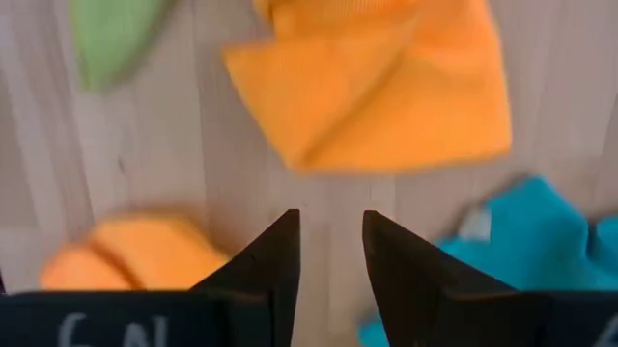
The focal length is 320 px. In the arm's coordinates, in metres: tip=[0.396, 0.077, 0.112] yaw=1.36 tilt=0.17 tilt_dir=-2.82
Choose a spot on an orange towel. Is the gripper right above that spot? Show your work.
Orange towel: pixel (372, 91)
Spot straight below the gripper: (339, 167)
Error right in the image ≈ 0.019 m
Error up in the image ≈ 0.050 m
Image right, in the arm's axes = (cos(yaw), sin(yaw)) = (cos(1.36), sin(1.36)) = (0.209, 0.978)
Image up, in the arm's axes = (-sin(yaw), cos(yaw)) = (-0.978, 0.209)
Move = error right × image right + error up × image up = 0.019 × (0.209, 0.978) + 0.050 × (-0.978, 0.209) = (-0.045, 0.029) m
Target = tip + move = (0.396, 0.077) + (-0.045, 0.029) = (0.351, 0.106) m
Length of the move = √((-0.045)² + 0.029²) = 0.054 m
Lined up (within 0.02 m)? 0.054 ≥ 0.02, so no
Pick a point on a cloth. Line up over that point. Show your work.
Cloth: pixel (542, 253)
Spot straight below the gripper: (339, 167)
Error right in the image ≈ 0.145 m
Error up in the image ≈ -0.059 m
Image right, in the arm's axes = (cos(yaw), sin(yaw)) = (cos(1.36), sin(1.36)) = (0.209, 0.978)
Image up, in the arm's axes = (-sin(yaw), cos(yaw)) = (-0.978, 0.209)
Move = error right × image right + error up × image up = 0.145 × (0.209, 0.978) + (-0.059) × (-0.978, 0.209) = (0.088, 0.129) m
Target = tip + move = (0.396, 0.077) + (0.088, 0.129) = (0.484, 0.206) m
Length of the move = √(0.088² + 0.129²) = 0.156 m
Lined up before the move (within 0.02 m)? 0.156 ≥ 0.02, so no
